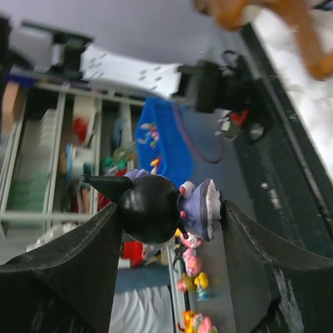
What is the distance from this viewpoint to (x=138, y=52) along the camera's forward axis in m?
0.754

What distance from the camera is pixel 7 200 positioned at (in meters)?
2.051

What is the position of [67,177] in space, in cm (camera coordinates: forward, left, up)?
(233.3, 82.9, -9.0)

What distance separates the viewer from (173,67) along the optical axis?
46.9 centimetres

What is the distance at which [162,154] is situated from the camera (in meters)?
0.757

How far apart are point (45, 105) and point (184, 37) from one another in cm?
227.6

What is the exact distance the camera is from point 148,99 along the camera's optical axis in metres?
0.953

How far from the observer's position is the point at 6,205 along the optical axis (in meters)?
2.054

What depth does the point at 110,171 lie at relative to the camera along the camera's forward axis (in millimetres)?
2534

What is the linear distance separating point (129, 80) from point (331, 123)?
0.336 m

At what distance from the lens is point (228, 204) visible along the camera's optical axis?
0.126m

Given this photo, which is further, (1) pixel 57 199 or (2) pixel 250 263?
(1) pixel 57 199

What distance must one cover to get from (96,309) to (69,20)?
72.4cm

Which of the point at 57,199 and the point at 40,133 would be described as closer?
the point at 57,199

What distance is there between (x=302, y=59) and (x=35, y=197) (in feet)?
7.306

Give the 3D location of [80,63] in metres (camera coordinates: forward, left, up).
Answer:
(0.515, 0.159, 0.191)

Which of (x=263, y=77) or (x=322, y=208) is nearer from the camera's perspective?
(x=322, y=208)
